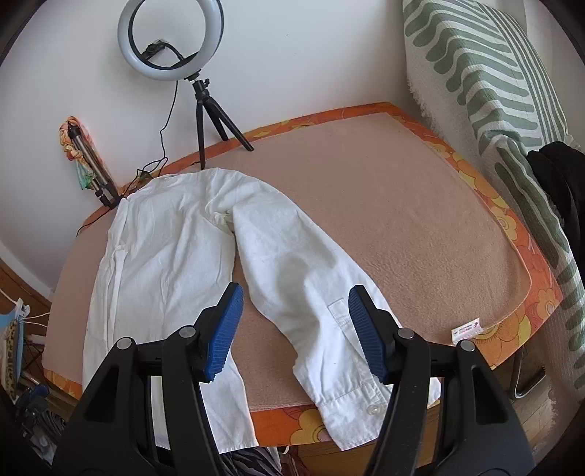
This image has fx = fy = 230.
Estimate the camera's range to point [410, 149].
37.0 centimeters.
Estimate the camera's range to point [150, 159].
55.1 centimeters.
Estimate the camera's range to point [413, 114].
55.7 centimeters.
Estimate the camera's range to point [426, 130].
40.9 centimeters.
Estimate the camera's range to point [173, 166].
56.0 centimeters.
